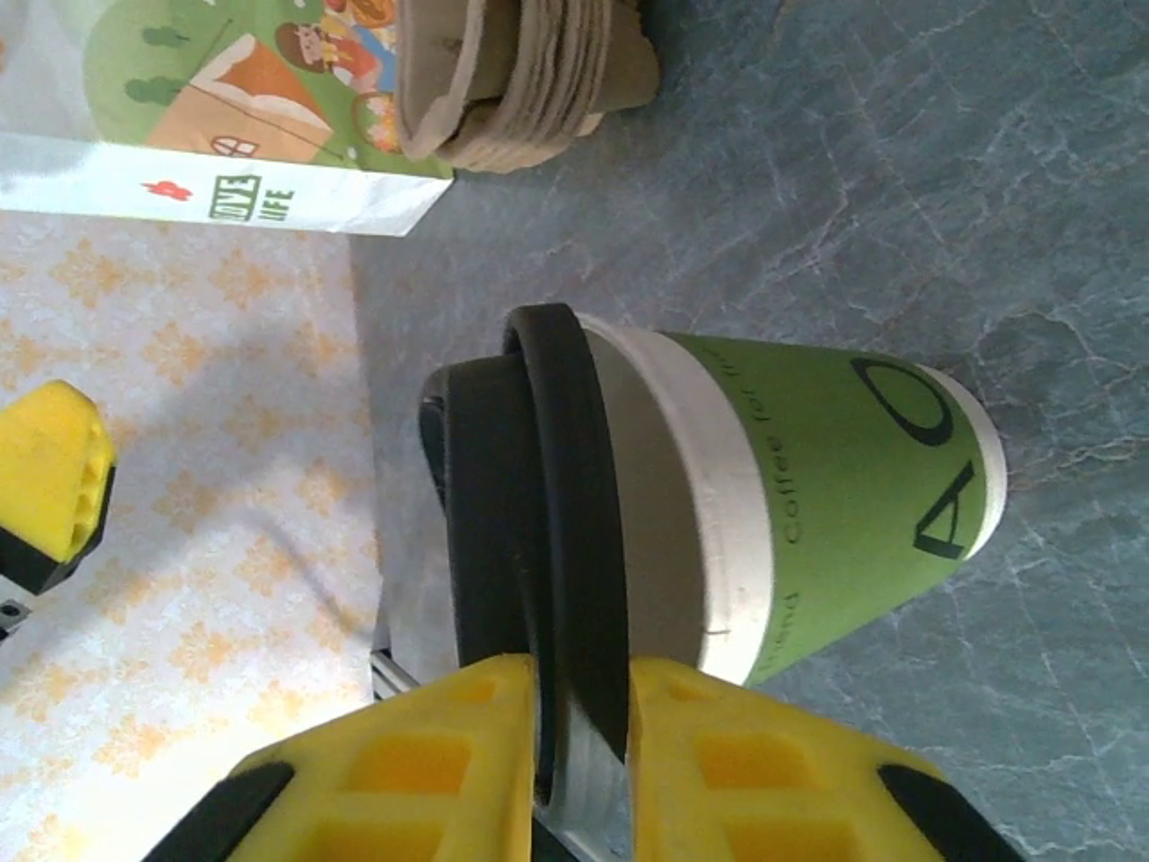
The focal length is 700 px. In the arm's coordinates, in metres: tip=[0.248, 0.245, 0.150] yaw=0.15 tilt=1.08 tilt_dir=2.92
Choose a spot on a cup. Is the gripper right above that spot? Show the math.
Cup: at (817, 494)
Spot straight below the gripper: (584, 689)
Offset right in the image ≈ -0.008 m, ignoring height (the point only appears right of the landing spot because of the viewpoint)
Offset up in the image ≈ 0.019 m
Image right, in the arm's axes = (cos(yaw), sin(yaw)) = (cos(0.15), sin(0.15)) = (0.989, 0.149)
Image up, in the arm's axes = (-sin(yaw), cos(yaw)) = (-0.149, 0.989)
Move = offset right · image right + offset up · image up = -0.008 · (0.989, 0.149) + 0.019 · (-0.149, 0.989) = (-0.011, 0.018) m
Target = tip + move = (0.248, 0.245) + (-0.011, 0.018) = (0.237, 0.263) m
Distance to move = √((-0.011)² + 0.018²) = 0.021 m
Lined up (within 0.02 m)? 0.021 ≥ 0.02, so no
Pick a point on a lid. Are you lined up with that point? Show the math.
Lid: at (539, 521)
Spot straight below the gripper: (584, 689)
Offset right in the image ≈ -0.010 m
Offset up in the image ≈ 0.022 m
Image right, in the arm's axes = (cos(yaw), sin(yaw)) = (cos(0.15), sin(0.15)) = (0.989, 0.149)
Image up, in the arm's axes = (-sin(yaw), cos(yaw)) = (-0.149, 0.989)
Move = offset right · image right + offset up · image up = -0.010 · (0.989, 0.149) + 0.022 · (-0.149, 0.989) = (-0.013, 0.020) m
Target = tip + move = (0.248, 0.245) + (-0.013, 0.020) = (0.235, 0.265) m
Distance to move = √((-0.013)² + 0.020²) = 0.024 m
Lined up (within 0.02 m)? 0.024 ≥ 0.02, so no
